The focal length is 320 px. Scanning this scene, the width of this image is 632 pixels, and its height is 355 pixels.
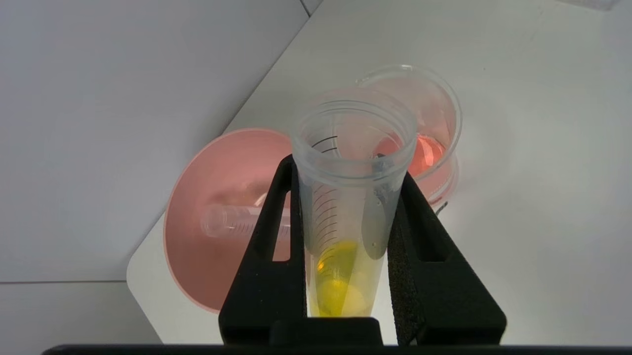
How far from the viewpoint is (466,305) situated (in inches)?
2.59

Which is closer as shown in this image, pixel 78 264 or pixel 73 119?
pixel 73 119

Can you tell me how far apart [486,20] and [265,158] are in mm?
248

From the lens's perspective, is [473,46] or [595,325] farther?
[473,46]

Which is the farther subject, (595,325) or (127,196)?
(127,196)

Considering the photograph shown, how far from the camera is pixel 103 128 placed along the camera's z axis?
0.921ft

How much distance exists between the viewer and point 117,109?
0.919 ft

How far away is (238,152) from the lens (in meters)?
0.295

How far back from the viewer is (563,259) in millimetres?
233

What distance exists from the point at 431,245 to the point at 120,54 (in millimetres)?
282

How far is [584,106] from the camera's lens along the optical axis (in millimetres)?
254

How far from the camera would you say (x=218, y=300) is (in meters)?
0.255

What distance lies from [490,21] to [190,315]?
42.0 centimetres

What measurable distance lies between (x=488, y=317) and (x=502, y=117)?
0.855ft

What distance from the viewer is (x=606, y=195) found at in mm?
234

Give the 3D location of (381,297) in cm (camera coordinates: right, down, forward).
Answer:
(6.0, 10.6, 27.4)

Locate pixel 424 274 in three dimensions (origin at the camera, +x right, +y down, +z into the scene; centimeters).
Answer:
(2.6, 2.3, 7.3)
